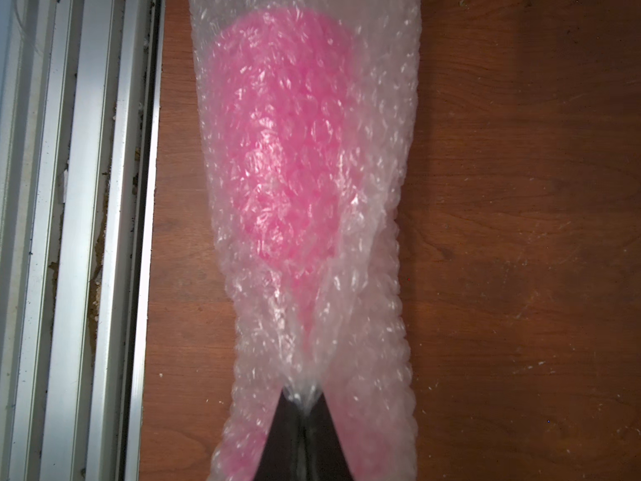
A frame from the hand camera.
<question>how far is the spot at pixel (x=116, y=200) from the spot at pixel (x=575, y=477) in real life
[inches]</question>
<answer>~13.7 in</answer>
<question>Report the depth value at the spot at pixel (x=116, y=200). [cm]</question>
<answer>~18.2 cm</answer>
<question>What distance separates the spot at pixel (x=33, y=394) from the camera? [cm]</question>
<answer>~17.6 cm</answer>
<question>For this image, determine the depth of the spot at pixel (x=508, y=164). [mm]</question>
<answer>~196 mm</answer>
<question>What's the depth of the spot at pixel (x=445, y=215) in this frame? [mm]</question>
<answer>~193 mm</answer>
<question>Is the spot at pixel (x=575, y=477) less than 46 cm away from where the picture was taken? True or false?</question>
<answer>True</answer>
